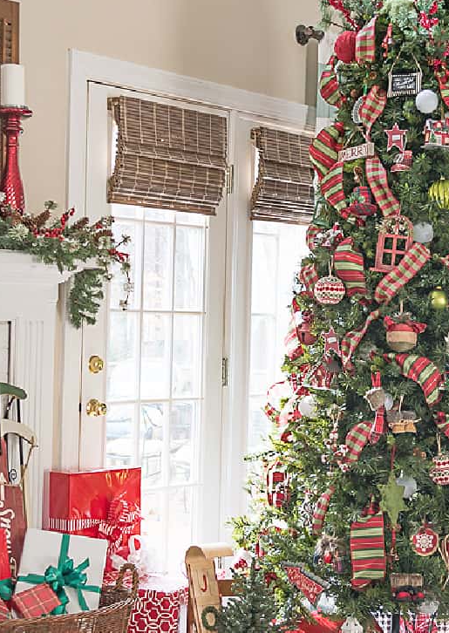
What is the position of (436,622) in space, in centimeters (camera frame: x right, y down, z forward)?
(68, 98, 326)

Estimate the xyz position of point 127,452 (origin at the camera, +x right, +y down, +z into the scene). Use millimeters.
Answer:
(-352, 493, 3715)

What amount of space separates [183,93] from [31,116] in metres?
0.70

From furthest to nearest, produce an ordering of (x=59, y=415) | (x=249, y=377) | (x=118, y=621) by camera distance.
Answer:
(x=249, y=377)
(x=59, y=415)
(x=118, y=621)

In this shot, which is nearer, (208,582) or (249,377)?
(208,582)

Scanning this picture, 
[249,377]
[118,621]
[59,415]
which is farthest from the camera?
[249,377]

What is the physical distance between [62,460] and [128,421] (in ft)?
1.09

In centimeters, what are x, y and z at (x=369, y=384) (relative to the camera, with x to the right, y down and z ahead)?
(47, 22, 329)

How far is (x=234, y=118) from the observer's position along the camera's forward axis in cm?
406

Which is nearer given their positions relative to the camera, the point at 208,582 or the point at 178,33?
the point at 208,582

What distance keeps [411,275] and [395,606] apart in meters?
1.05

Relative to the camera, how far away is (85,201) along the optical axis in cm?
352

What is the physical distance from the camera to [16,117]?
3168 mm

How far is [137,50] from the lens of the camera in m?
3.68

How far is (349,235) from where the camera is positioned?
3.39 meters

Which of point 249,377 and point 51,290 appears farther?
point 249,377

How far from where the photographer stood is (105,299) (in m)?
3.59

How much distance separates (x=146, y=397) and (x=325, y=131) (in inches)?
45.9

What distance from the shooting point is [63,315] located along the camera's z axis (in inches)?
136

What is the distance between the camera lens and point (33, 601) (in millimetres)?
2809

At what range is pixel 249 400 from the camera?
421 centimetres

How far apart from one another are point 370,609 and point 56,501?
1080 mm

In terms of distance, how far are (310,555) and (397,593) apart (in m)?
0.38
